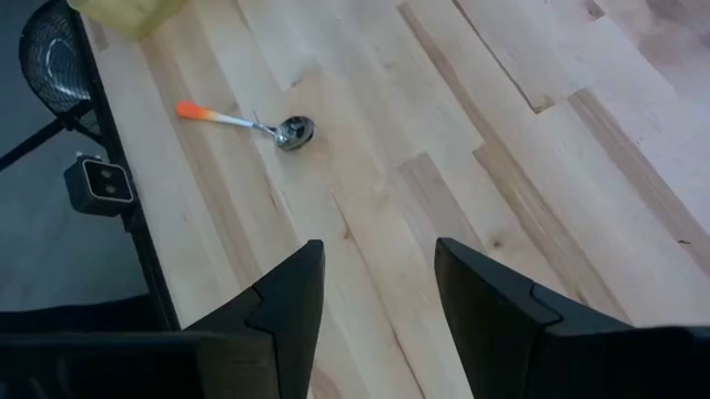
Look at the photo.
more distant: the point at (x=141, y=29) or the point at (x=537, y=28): The point at (x=141, y=29)
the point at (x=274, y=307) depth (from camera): 6.6 cm
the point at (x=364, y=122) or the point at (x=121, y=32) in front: The point at (x=364, y=122)
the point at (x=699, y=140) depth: 25.3 cm
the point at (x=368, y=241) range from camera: 30.4 cm
